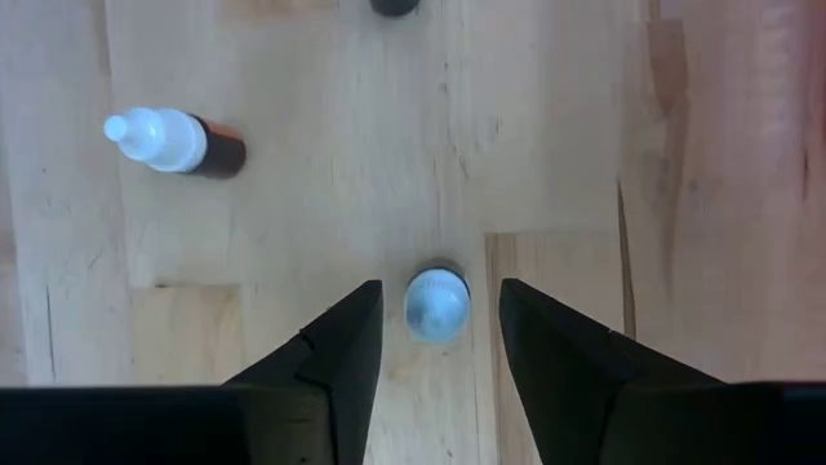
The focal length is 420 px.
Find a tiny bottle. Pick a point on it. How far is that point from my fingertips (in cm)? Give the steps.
Where the fingertips would meet: at (452, 303), depth ≈ 10.9 cm
Tiny bottle: at (164, 137), depth ≈ 11.3 cm
Forward = object depth - fingertip depth = 11.3 - 10.9 = 0.4 cm
Right of the fingertips ≈ -7.7 cm
Down from the fingertips ≈ -4.4 cm
Straight-line distance = √(forward² + right² + down²) = √(0.4² + (-7.7)² + (-4.4)²) = 8.9 cm
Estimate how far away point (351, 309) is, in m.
0.086
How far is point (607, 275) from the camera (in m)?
0.137
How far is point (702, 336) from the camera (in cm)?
13.4
